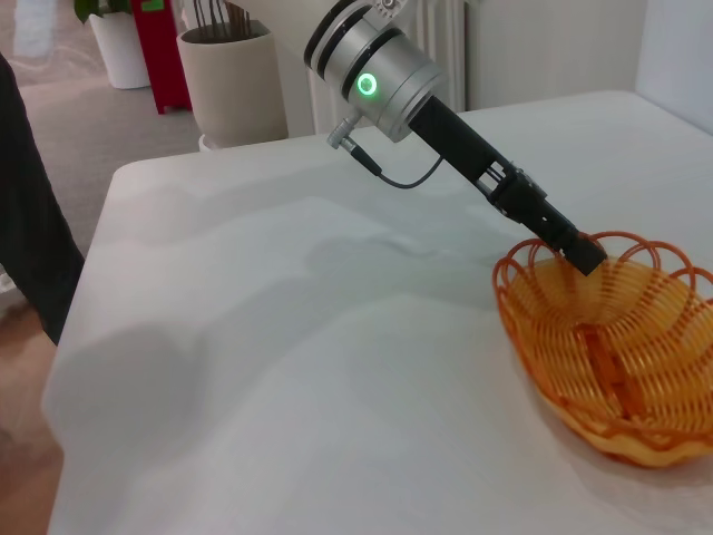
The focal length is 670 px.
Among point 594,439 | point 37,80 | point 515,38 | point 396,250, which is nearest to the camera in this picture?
point 594,439

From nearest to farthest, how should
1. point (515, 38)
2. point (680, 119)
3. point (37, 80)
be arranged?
point (680, 119) < point (515, 38) < point (37, 80)

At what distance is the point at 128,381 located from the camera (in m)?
0.422

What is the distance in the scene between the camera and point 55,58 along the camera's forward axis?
391.3 cm

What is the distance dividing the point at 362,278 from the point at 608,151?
30.9 centimetres

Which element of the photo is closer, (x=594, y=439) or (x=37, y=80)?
(x=594, y=439)

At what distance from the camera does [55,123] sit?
3191 mm

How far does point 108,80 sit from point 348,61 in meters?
3.748

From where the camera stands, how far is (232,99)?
2.227 m

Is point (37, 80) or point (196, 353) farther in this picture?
point (37, 80)

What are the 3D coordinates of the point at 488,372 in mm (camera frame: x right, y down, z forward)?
(73, 61, 398)

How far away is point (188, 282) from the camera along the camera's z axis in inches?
20.38

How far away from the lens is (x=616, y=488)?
320mm

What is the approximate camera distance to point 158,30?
3.050 metres

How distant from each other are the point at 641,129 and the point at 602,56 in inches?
20.17

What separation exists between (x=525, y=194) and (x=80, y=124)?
314.2 cm

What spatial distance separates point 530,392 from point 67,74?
162.07 inches

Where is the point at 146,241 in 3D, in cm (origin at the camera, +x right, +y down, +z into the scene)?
(-18.7, -2.4, 58.3)

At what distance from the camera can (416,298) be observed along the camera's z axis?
0.471 m

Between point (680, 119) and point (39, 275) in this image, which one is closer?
point (680, 119)

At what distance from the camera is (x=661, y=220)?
53.2 centimetres

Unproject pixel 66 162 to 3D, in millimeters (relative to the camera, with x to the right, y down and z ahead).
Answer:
(-1198, -430, 2741)

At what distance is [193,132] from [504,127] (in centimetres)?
242.0
